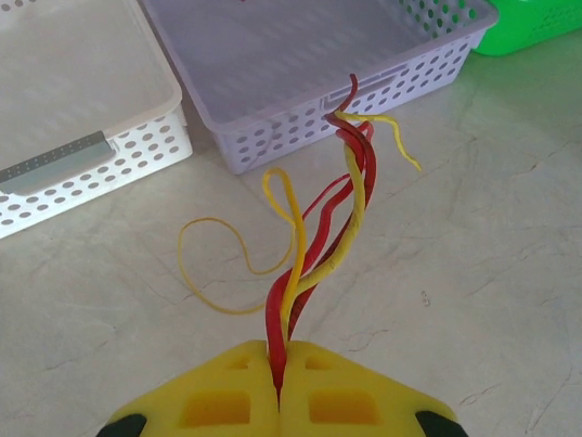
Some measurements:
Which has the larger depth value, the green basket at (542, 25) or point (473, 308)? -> green basket at (542, 25)
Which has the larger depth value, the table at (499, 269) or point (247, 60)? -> point (247, 60)
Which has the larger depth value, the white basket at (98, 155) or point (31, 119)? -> point (31, 119)
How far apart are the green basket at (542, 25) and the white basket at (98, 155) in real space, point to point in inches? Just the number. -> 15.5
